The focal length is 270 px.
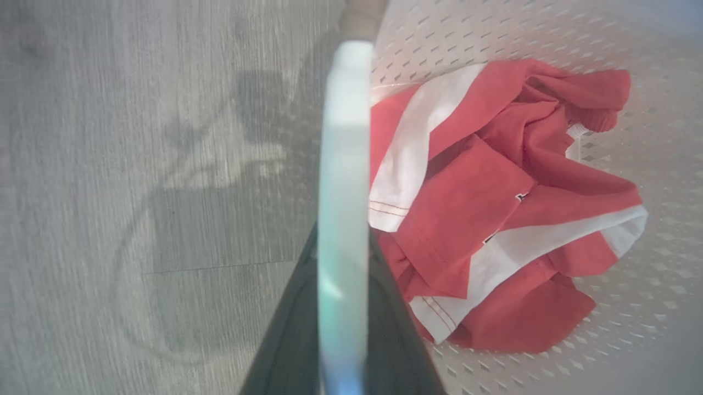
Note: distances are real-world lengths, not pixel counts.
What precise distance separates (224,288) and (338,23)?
231 millimetres

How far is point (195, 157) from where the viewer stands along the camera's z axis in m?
0.198

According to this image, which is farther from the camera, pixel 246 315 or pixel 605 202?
pixel 246 315

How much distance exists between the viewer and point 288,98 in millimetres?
208

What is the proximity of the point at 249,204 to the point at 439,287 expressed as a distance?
0.150 metres

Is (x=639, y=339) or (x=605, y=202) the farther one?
(x=639, y=339)

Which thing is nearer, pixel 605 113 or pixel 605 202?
pixel 605 202

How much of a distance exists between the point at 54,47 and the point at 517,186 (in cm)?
32.3

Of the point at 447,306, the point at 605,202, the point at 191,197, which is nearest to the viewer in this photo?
the point at 605,202

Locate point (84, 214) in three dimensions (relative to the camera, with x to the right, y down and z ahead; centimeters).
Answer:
(-19.1, 1.8, 18.5)

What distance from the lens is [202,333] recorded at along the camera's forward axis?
0.211m

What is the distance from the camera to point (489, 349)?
18.3 centimetres

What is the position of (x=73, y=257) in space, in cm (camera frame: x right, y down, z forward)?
(-20.1, 5.0, 18.6)

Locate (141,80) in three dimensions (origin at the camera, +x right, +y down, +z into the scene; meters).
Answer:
(-0.148, -0.077, 0.186)

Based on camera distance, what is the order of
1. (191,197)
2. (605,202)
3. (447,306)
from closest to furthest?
(605,202) < (447,306) < (191,197)

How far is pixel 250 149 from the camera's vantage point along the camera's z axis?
20.6cm

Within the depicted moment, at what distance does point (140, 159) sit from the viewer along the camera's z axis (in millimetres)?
190

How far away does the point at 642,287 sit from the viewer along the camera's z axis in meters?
0.200

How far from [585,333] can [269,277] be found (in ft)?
0.814

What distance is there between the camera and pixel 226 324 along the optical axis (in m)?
0.215

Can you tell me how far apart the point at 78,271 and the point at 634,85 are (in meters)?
0.438

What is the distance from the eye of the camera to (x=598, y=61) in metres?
0.183

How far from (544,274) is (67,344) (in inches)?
13.96
